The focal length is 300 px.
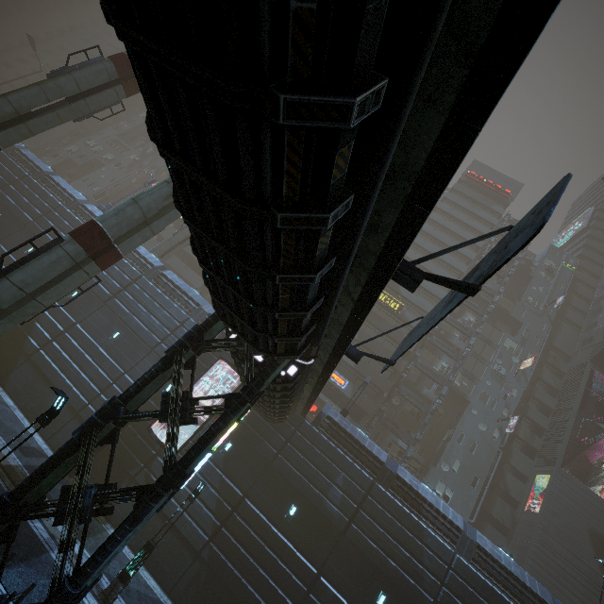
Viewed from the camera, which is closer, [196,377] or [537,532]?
[196,377]

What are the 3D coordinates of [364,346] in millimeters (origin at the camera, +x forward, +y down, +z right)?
(35062, 5205, 7286)

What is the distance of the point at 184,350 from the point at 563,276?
57651 mm

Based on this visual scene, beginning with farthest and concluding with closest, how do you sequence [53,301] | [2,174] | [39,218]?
[2,174]
[39,218]
[53,301]

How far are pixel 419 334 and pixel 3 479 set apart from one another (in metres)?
19.4

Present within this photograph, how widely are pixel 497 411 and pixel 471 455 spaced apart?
21.1 ft

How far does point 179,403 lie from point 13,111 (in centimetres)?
1933

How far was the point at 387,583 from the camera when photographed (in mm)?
17609

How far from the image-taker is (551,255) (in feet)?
159

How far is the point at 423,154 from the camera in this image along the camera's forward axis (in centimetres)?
393

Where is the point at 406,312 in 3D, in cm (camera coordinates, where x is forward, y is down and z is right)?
(3750, 135, 1295)

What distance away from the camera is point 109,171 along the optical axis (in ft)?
169

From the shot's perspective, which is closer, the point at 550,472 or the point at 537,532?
the point at 537,532

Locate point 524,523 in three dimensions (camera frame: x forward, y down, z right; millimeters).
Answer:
(30500, 22351, 22446)

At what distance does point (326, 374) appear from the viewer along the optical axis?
40.7 ft

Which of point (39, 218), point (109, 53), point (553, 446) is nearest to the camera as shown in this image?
point (39, 218)

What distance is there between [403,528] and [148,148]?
65422 mm

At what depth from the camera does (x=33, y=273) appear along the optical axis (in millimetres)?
11383

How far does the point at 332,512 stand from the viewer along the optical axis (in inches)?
743

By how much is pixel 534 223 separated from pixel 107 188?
2377 inches

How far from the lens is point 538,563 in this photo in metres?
27.6

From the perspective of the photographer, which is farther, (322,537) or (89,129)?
(89,129)

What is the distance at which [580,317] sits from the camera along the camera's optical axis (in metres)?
45.4
